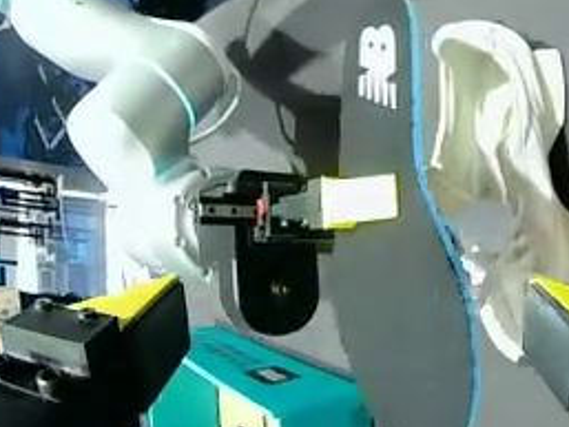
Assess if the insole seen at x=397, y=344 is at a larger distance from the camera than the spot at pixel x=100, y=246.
no
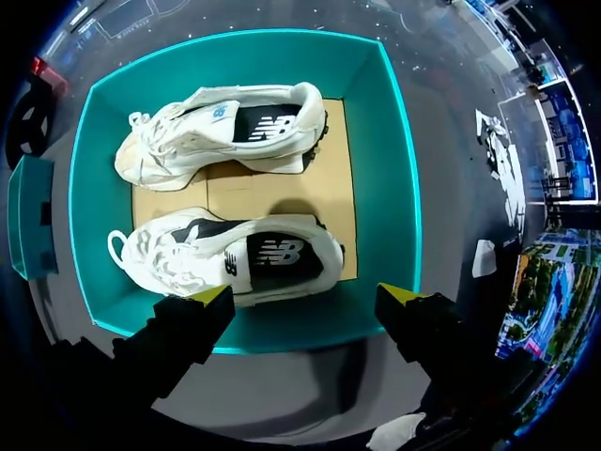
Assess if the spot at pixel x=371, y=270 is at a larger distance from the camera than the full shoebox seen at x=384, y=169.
yes
